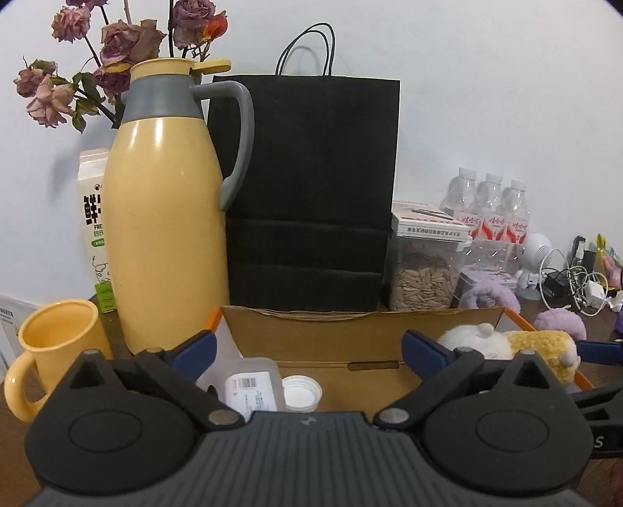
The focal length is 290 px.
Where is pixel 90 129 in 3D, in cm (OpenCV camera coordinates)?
(-45.1, -26.9, 42.6)

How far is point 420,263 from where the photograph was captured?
15.34 inches

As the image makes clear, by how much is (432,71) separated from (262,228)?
40.5 centimetres

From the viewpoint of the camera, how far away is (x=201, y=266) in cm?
27.1

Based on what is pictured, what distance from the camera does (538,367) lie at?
2.74 inches

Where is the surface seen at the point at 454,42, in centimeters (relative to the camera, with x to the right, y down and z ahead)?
(26.8, -40.5, 37.6)

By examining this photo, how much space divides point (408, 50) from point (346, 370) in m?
0.513

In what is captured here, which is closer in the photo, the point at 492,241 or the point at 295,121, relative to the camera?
the point at 295,121

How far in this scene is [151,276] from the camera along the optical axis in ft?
0.805

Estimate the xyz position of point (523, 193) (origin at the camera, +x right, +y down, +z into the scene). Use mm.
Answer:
(417, -130, 444)

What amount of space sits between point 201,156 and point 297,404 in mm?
241

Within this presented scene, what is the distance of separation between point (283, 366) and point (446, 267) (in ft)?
0.876

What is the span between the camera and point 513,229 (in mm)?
449

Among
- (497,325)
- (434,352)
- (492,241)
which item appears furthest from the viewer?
(492,241)

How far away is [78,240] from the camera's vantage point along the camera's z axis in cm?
50.4

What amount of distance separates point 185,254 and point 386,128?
10.99 inches

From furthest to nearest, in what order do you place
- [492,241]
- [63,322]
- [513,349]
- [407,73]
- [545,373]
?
[492,241]
[407,73]
[63,322]
[513,349]
[545,373]

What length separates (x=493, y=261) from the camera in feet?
1.543

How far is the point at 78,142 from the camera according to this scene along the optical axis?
432mm

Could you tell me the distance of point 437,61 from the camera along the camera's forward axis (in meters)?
0.395

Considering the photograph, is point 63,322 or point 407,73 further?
point 407,73

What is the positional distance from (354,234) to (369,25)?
37.6 centimetres

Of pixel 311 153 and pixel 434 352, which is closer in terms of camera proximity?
pixel 434 352
